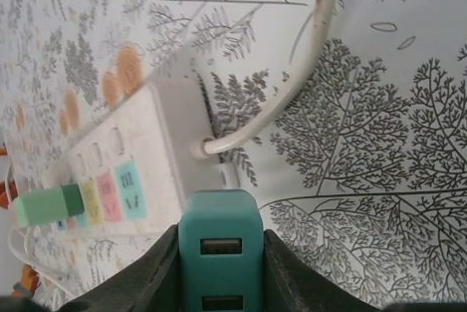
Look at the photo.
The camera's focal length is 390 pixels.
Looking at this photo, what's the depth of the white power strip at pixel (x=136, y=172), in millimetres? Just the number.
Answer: 224
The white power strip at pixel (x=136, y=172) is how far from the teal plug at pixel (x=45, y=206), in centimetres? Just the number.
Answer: 12.9
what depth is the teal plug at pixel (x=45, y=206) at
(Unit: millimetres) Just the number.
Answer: 310
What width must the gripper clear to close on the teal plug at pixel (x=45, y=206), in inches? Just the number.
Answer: 1.0
